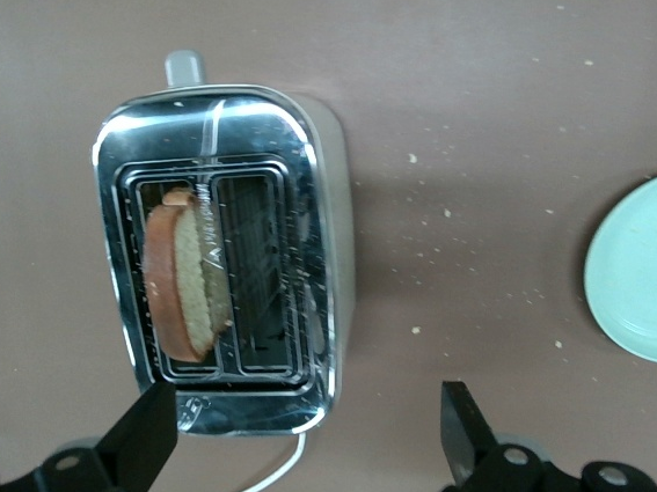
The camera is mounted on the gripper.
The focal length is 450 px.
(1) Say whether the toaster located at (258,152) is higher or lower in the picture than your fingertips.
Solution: higher
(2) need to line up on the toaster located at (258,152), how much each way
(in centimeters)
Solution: 3.8 cm left, then 9.4 cm up
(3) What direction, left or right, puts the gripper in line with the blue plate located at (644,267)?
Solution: right
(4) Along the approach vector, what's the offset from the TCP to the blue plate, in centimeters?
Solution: 27.8 cm
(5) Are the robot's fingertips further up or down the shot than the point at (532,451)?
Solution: up
